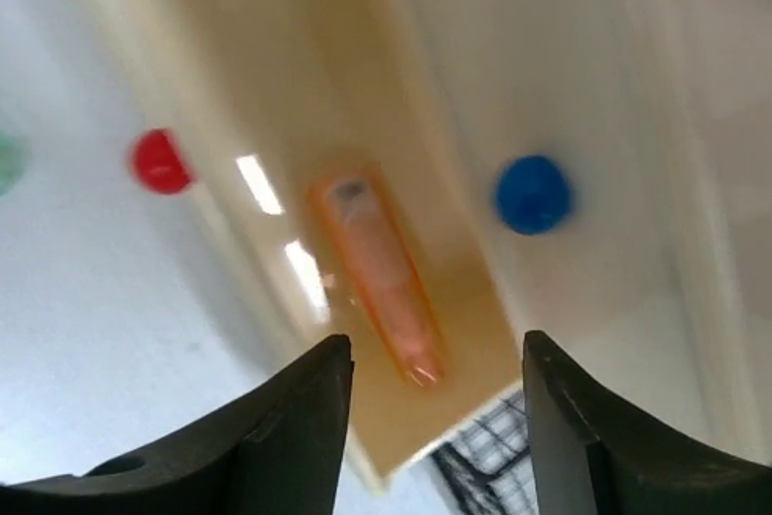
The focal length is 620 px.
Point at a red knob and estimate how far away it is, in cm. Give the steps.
Position in the image: (158, 166)
Endpoints: (143, 135), (171, 193)
Size in the image = sqrt((171 - 143)^2 + (193 - 135)^2) = 64 px
Real size ≈ 1.8 cm
Distance from the camera = focal length * real size / size in the image = 620 * 1.8 / 64 = 17.4 cm
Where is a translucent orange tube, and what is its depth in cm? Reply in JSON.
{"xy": [353, 210], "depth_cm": 24.5}
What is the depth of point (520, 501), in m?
0.324
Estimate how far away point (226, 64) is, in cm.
21.6
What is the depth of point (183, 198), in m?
0.217
